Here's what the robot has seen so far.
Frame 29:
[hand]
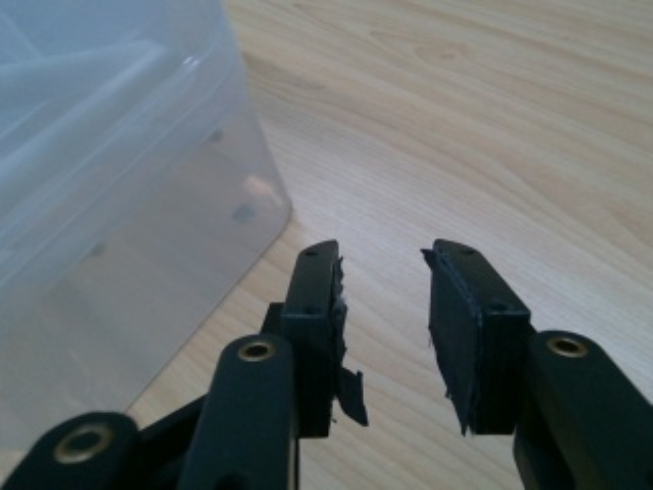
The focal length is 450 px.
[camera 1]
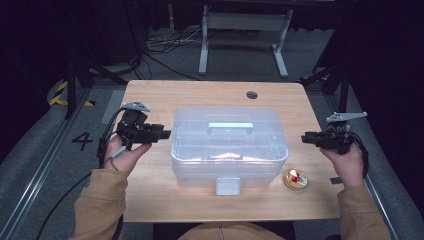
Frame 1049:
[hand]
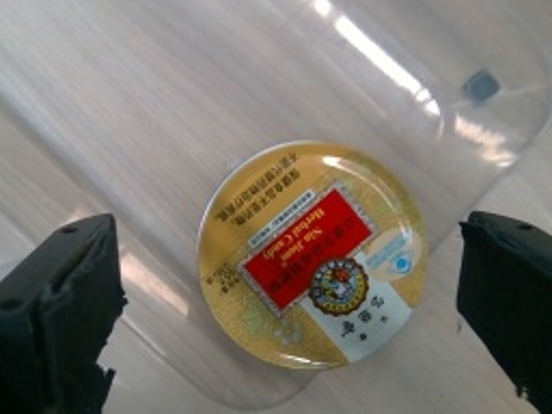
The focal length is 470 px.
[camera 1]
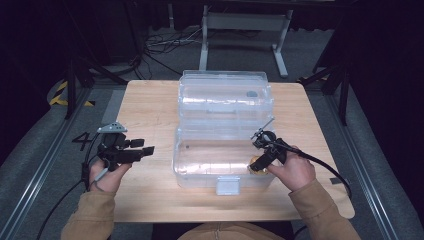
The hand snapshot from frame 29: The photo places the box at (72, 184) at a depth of 138 mm.
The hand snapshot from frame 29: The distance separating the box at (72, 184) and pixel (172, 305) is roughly 81 mm.
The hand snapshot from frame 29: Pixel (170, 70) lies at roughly 147 mm from the camera.
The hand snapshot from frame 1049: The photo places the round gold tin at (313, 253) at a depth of 141 mm.
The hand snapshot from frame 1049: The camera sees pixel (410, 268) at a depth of 144 mm.
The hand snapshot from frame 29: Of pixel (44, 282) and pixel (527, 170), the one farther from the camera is pixel (527, 170).
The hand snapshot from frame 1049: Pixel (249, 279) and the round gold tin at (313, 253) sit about 21 mm from each other.
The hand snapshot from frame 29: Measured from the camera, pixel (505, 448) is 173 mm away.
